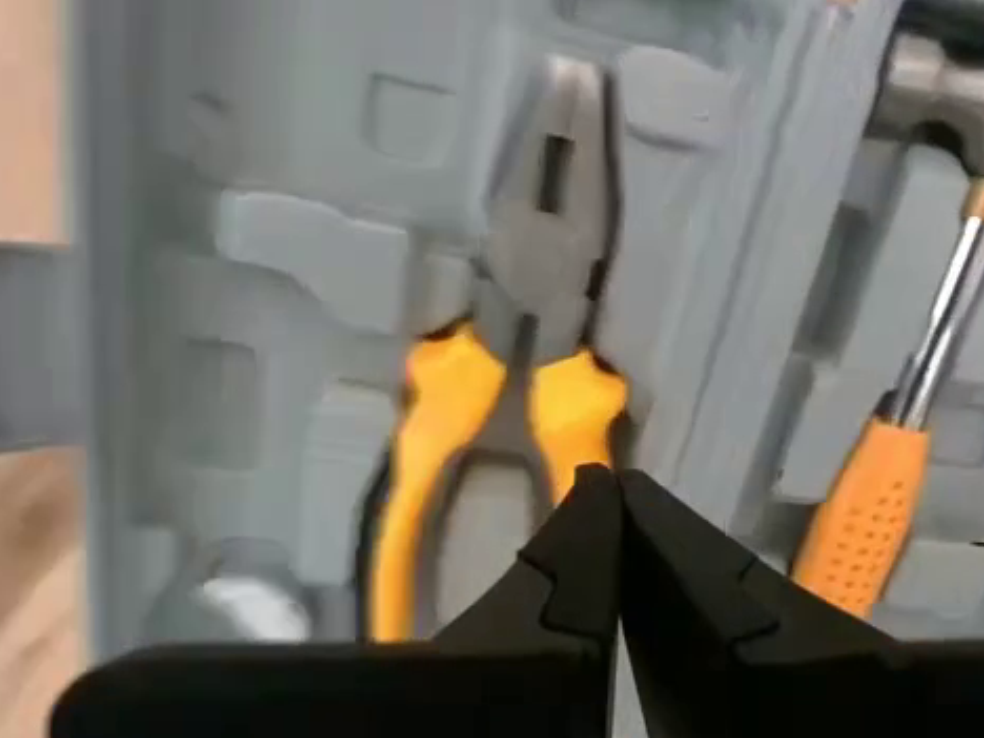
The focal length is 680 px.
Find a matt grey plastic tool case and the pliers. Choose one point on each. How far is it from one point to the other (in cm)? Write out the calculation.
Matt grey plastic tool case: at (293, 120), depth: about 13.7 cm
Pliers: at (554, 200), depth: about 13.9 cm
Gap across the image: about 5.5 cm
Depth gap = 13.9 - 13.7 = 0.2 cm
Total distance = sqrt(gap across the image^2 + depth gap^2) = sqrt(5.5^2 + 0.2^2) = 5.5 cm
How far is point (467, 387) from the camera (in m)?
0.14
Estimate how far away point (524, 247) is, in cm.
14.0
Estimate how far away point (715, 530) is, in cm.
8.2
